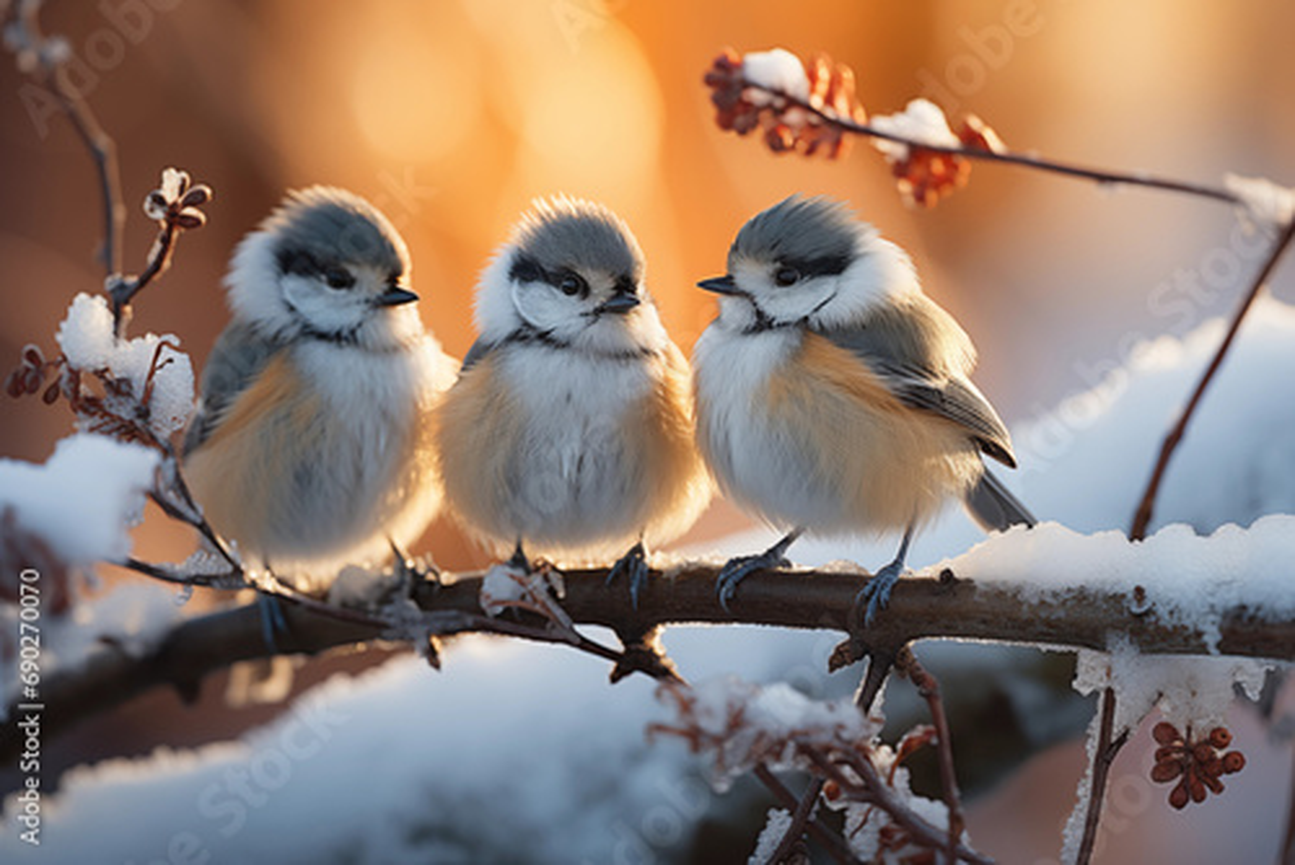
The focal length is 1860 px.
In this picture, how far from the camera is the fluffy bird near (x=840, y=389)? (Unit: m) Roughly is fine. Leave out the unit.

0.51

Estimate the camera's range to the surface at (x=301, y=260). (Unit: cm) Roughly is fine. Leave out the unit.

58

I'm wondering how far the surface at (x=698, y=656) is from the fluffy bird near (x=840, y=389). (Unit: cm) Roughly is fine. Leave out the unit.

11

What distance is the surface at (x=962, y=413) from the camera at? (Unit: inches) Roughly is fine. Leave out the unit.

20

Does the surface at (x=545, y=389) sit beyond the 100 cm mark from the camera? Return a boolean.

false

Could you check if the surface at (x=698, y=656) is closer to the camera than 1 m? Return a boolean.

true

